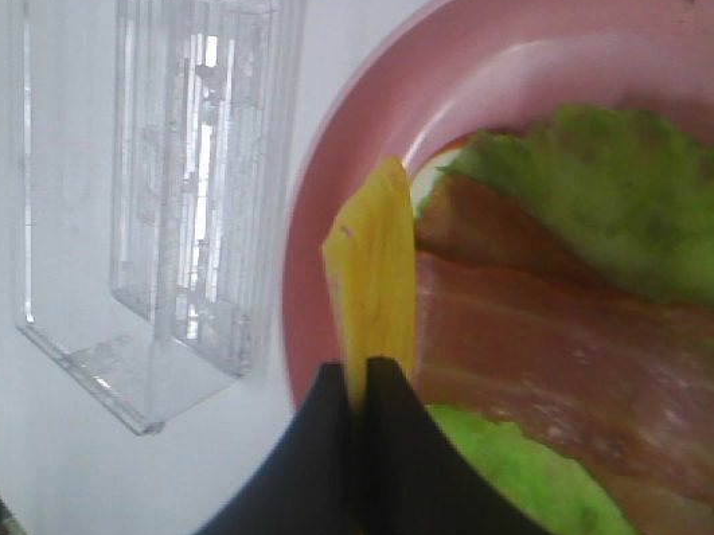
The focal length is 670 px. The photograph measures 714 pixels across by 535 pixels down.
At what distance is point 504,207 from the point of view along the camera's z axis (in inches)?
6.89

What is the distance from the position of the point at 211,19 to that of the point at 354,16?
0.265ft

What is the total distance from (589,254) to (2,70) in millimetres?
419

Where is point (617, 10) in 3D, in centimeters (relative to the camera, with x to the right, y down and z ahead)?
(6.3, -6.2, 16.2)

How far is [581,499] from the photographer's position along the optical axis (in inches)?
6.95

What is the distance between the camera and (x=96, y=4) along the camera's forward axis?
34.3cm

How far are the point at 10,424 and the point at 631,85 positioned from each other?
51.9 centimetres

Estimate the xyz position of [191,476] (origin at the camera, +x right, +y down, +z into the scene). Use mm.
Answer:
(-87, 109, 359)

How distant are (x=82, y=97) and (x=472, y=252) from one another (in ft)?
0.898

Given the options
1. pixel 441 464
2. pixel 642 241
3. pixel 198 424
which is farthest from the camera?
pixel 198 424

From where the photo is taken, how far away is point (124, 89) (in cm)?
34.0

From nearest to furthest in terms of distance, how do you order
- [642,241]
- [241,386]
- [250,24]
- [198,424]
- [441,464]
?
[441,464] < [642,241] < [250,24] < [241,386] < [198,424]

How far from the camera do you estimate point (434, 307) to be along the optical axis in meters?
0.188

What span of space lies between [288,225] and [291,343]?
43 mm

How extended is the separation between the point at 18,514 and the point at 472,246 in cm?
51.3

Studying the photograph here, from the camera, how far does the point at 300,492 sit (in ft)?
0.258

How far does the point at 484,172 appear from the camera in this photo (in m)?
0.179

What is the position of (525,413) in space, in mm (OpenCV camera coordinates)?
(45, 39, 182)

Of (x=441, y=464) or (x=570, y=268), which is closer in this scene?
(x=441, y=464)

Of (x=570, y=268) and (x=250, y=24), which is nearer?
(x=570, y=268)

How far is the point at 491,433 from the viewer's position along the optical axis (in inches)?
7.57

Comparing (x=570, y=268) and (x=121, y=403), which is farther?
(x=121, y=403)

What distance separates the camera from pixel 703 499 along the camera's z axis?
0.149m
